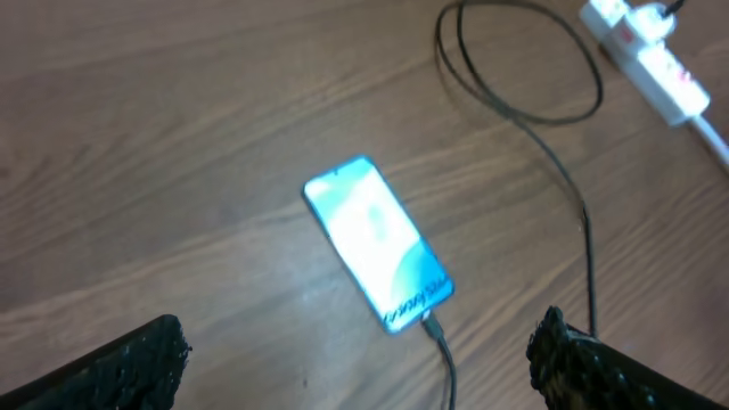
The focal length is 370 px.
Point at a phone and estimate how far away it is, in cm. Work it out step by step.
Position in the image: (381, 245)
Edge pixels: (333, 169), (423, 313)
Apparent size = sqrt((423 - 333)**2 + (313 - 169)**2) = 170 px
Real size ~ 15.5 cm
Depth = focal length * real size / apparent size = 370 * 15.5 / 170 = 33.7 cm
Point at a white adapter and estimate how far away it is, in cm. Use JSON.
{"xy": [631, 30], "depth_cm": 45.5}
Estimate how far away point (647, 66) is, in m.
0.471
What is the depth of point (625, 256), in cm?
39.4
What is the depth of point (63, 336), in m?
0.274
